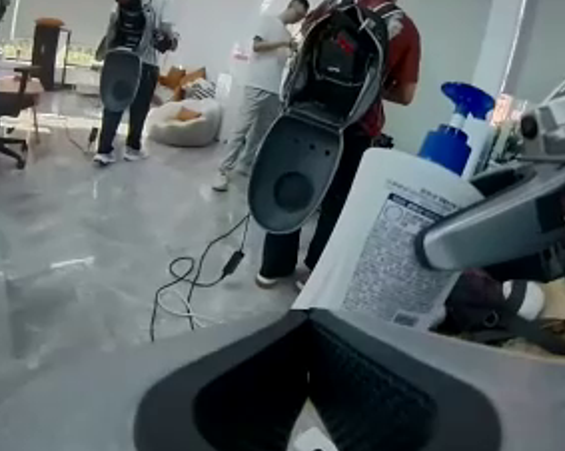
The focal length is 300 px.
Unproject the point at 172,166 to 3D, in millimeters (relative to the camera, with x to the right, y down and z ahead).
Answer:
(-972, -495, 2556)

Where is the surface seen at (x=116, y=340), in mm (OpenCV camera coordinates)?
(-590, 426, 1025)

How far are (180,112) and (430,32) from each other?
2845mm

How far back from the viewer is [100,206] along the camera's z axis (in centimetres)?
171.9

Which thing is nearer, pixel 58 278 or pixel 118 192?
pixel 58 278

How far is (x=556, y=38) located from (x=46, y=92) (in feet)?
20.663

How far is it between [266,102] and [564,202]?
2.534m

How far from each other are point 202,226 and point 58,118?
8.544ft

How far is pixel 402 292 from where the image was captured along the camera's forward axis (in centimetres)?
16.5

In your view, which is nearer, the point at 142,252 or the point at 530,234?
the point at 530,234

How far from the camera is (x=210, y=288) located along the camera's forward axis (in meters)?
1.397

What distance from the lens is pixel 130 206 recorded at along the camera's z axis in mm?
1827

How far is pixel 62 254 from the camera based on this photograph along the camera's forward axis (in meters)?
1.292

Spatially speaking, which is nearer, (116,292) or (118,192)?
(116,292)

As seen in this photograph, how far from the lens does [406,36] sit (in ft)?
2.989

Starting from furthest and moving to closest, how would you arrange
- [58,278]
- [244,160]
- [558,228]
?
1. [244,160]
2. [58,278]
3. [558,228]

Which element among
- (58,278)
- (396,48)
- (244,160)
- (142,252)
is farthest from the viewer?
(244,160)

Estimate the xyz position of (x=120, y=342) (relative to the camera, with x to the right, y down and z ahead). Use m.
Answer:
(-0.574, 0.431, 1.024)

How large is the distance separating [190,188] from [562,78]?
9.602ft

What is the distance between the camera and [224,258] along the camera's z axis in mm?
1620

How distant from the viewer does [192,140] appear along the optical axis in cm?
313.6

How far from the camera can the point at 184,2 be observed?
431.1cm

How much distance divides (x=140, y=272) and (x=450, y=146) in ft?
4.739
